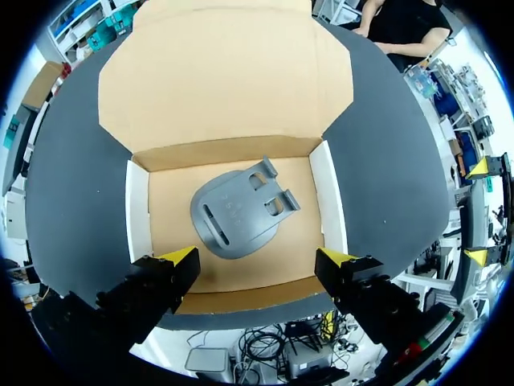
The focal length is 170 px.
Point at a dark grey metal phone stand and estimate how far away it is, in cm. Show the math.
Position in the image: (238, 209)
Opposite edges: (200, 237), (278, 185)
Apparent size = sqrt((278 - 200)^2 + (237 - 185)^2) = 94 px
Physical size: about 9.0 cm
Distance from the camera = focal length * physical size / apparent size = 170 * 9.0 / 94 = 16.3 cm
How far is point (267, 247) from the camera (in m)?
0.164
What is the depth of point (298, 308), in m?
0.155
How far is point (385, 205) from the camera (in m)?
0.192
